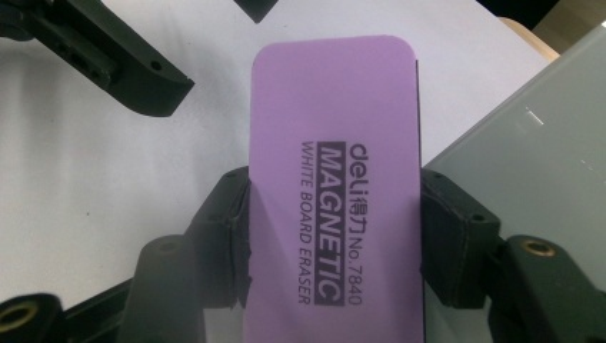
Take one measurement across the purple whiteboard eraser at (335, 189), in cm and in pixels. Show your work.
Real size ≈ 4.6 cm
Edges: (252, 189), (419, 189)
Size in the image = 419 − 252 = 167 px
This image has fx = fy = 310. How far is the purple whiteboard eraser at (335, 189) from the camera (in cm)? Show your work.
Distance = focal length × real size ÷ size in the image = 310 × 4.6 ÷ 167 = 8.5 cm
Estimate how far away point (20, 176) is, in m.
0.14
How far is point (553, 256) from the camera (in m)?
0.07
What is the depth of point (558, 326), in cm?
4.6
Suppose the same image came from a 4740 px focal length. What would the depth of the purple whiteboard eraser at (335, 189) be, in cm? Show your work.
Distance = focal length × real size ÷ size in the image = 4740 × 4.6 ÷ 167 = 130.6 cm
